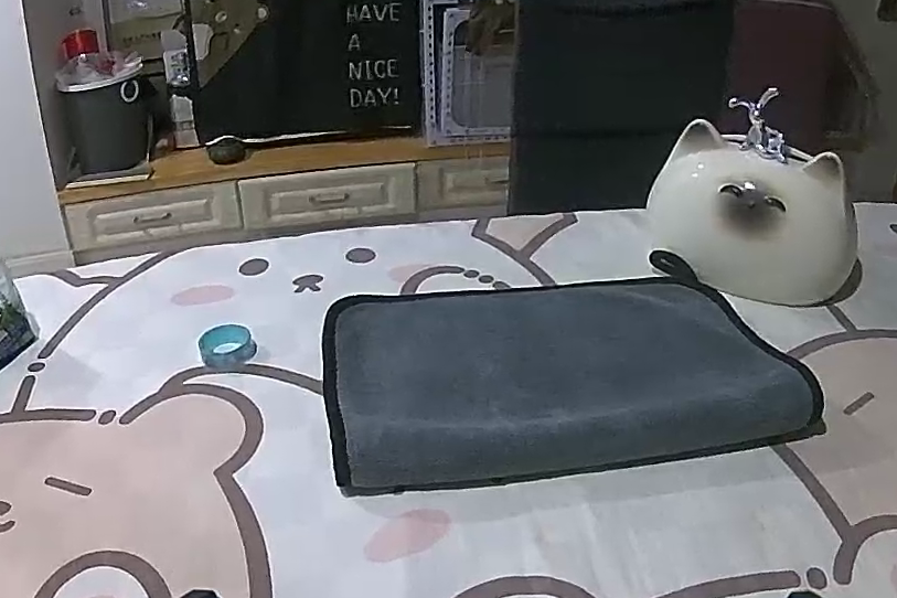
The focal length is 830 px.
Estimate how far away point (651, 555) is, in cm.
42.6
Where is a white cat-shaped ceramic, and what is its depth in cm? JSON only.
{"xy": [765, 226], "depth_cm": 59.1}
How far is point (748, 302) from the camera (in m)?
0.628
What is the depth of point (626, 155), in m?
1.368
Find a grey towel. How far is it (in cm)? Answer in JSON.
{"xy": [482, 385], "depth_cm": 51.4}
